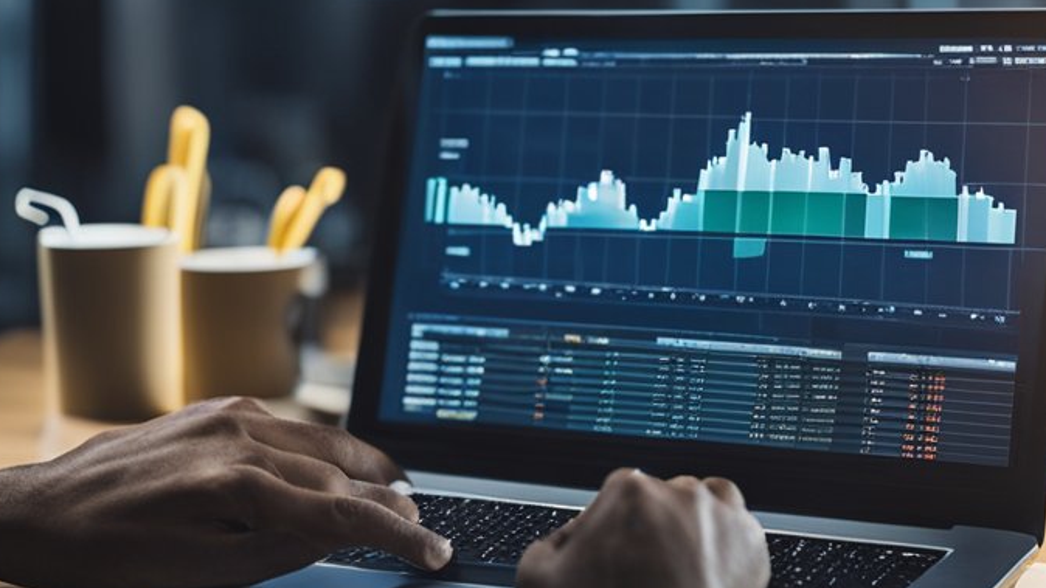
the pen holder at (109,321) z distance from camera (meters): 1.175
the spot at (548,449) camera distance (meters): 1.011
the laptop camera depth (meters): 0.997
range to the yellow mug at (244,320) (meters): 1.180
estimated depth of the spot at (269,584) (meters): 0.895
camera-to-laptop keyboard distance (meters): 0.910
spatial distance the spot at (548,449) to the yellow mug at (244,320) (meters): 0.238
